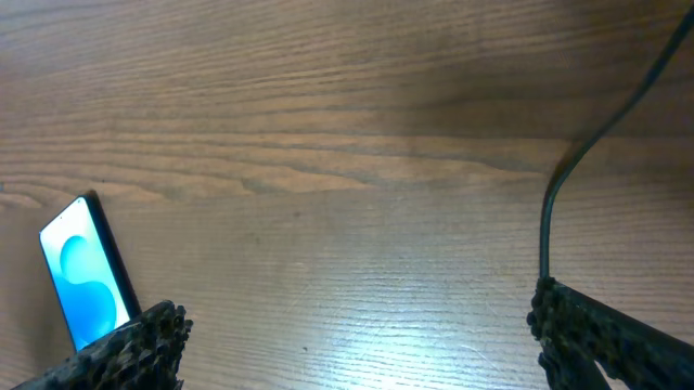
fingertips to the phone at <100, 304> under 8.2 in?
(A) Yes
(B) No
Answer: (B)
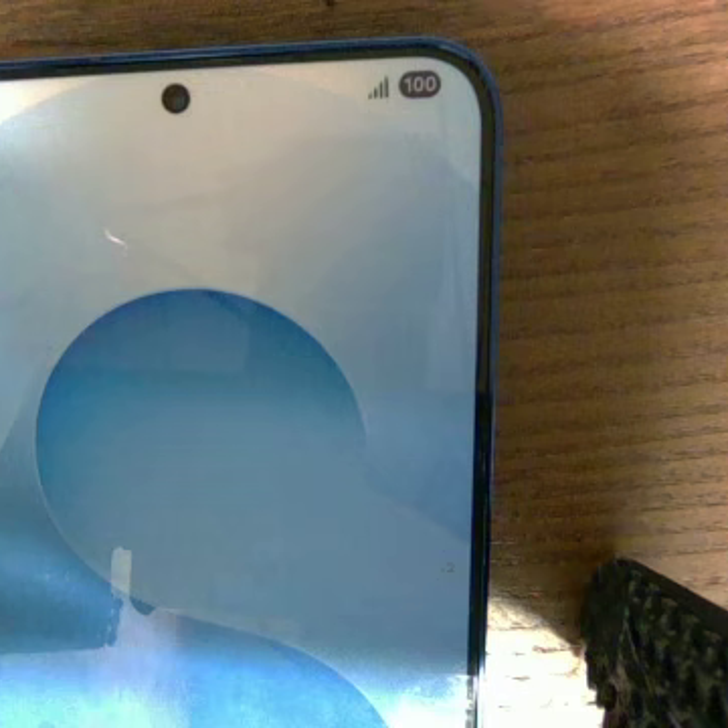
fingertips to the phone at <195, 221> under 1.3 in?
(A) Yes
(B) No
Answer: (B)
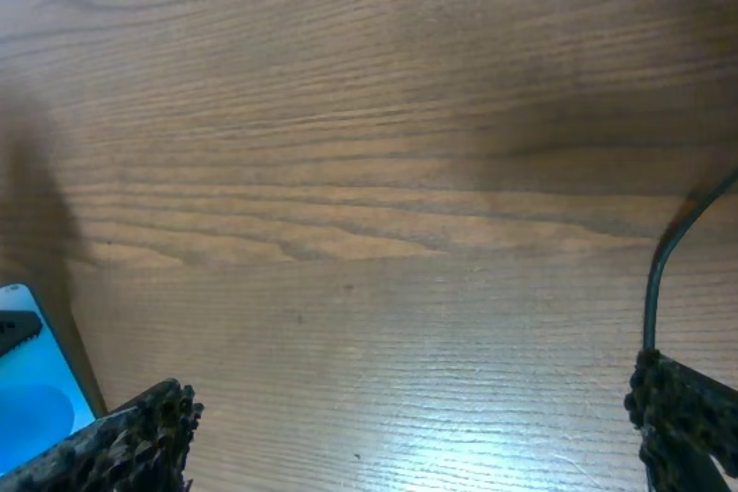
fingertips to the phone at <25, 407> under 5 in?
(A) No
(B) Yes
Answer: (A)
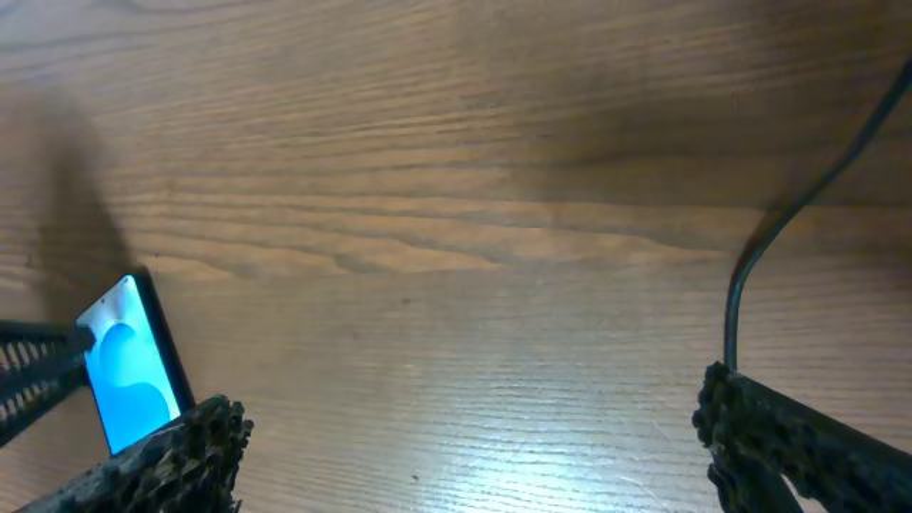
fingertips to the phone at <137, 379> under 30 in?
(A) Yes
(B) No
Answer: (A)
